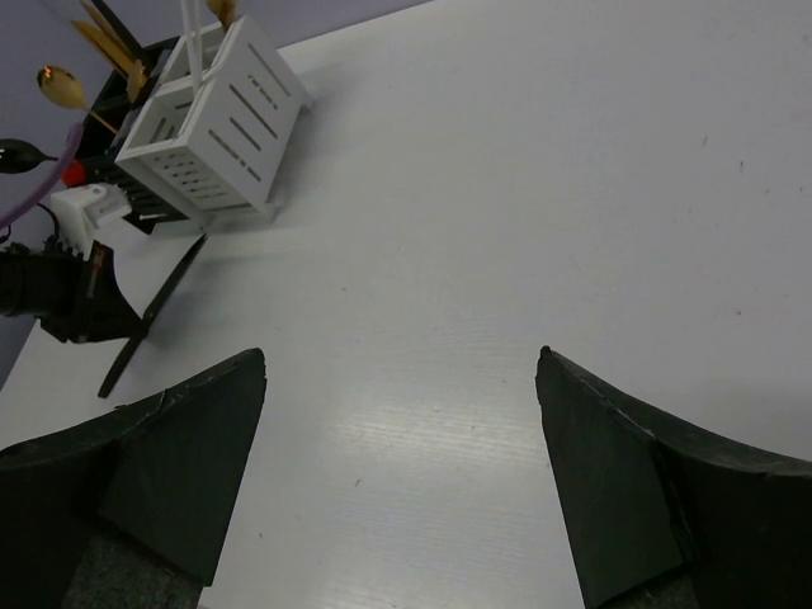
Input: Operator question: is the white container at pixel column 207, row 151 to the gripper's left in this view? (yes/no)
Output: Yes
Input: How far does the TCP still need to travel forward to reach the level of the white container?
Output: 0.337 m
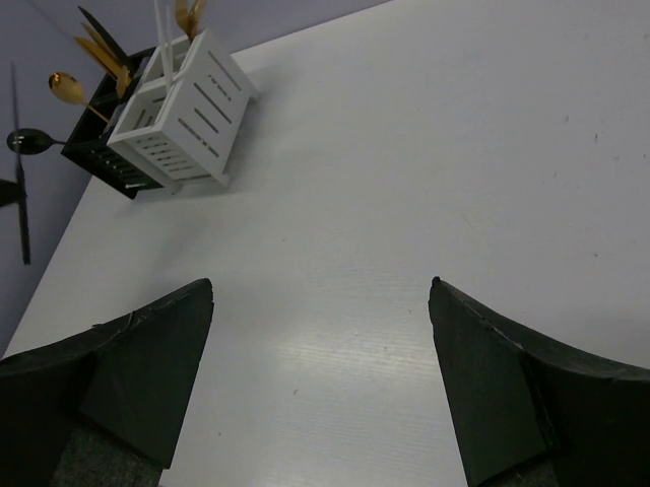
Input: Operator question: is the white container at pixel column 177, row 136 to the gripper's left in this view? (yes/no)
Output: Yes
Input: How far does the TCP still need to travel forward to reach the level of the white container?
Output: 0.337 m
